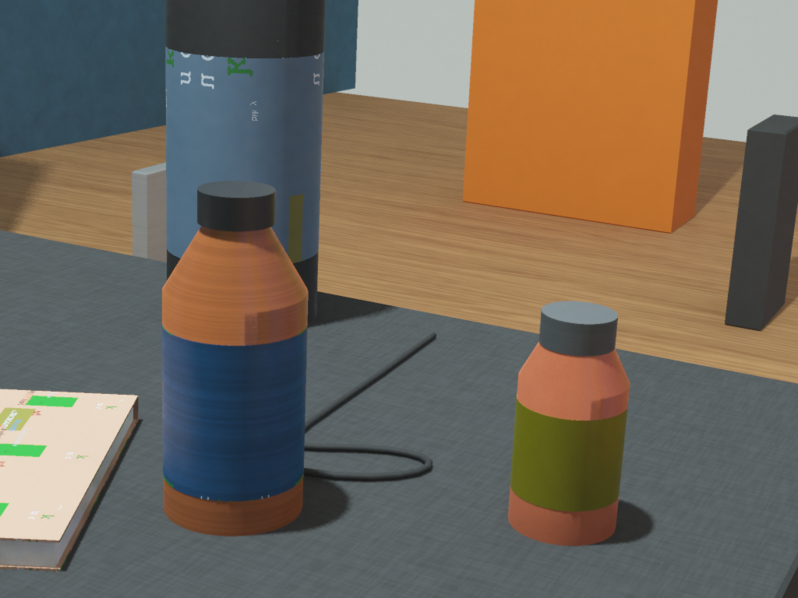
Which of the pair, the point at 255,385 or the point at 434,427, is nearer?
the point at 255,385

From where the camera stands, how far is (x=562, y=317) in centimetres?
53.6

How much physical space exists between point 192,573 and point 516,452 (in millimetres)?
136

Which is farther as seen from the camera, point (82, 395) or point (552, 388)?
point (82, 395)

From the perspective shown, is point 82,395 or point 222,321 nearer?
point 222,321

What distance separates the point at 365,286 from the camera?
3.06m

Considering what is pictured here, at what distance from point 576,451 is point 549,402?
0.02 meters

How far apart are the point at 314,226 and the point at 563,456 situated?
295 millimetres

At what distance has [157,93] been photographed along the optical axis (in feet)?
15.68

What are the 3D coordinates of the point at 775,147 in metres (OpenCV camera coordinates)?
(0.750, -0.302, 2.760)

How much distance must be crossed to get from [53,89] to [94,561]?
4.01 metres

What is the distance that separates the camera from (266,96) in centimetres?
74.1

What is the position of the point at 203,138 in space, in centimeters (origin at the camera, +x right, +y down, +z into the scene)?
(-10.6, -8.6, 74.8)

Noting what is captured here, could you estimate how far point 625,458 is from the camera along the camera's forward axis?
25.01 inches

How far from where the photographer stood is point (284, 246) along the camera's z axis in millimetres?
771

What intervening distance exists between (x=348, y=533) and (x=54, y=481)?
4.72 inches

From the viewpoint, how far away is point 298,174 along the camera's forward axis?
30.15 inches

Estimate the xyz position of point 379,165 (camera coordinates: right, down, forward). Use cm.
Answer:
(-6.2, -41.8, 433.9)

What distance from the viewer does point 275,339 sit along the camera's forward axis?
1.726 feet

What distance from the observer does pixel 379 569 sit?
523mm

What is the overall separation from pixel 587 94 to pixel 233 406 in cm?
322.9
